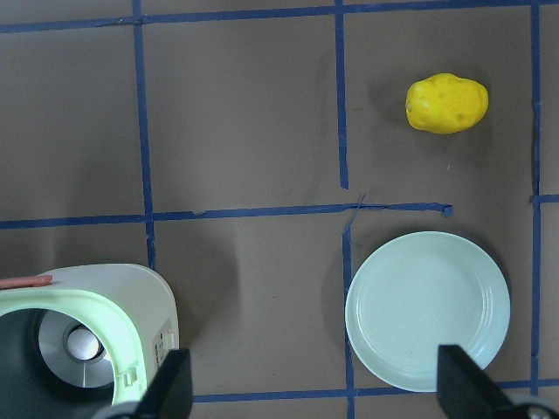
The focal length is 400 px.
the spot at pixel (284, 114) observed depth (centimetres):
49.2
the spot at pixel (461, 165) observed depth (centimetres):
49.6
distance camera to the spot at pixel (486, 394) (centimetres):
11.3
